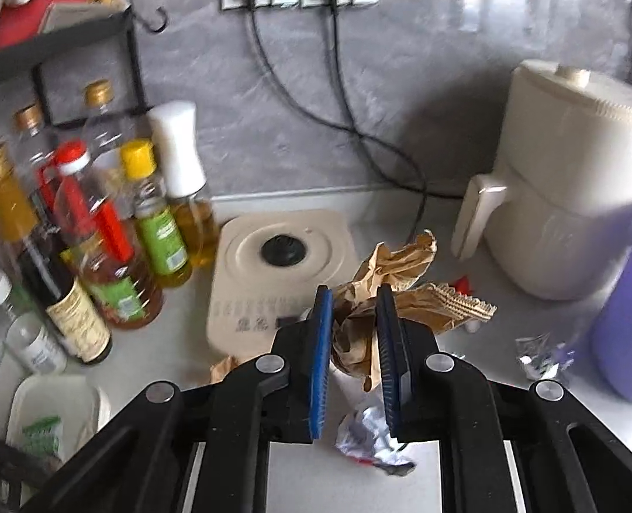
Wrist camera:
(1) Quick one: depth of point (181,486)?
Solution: 5.9 centimetres
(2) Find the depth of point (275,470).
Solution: 27.0 centimetres
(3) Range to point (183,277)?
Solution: 43.6 centimetres
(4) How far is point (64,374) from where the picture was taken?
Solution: 32.3 centimetres
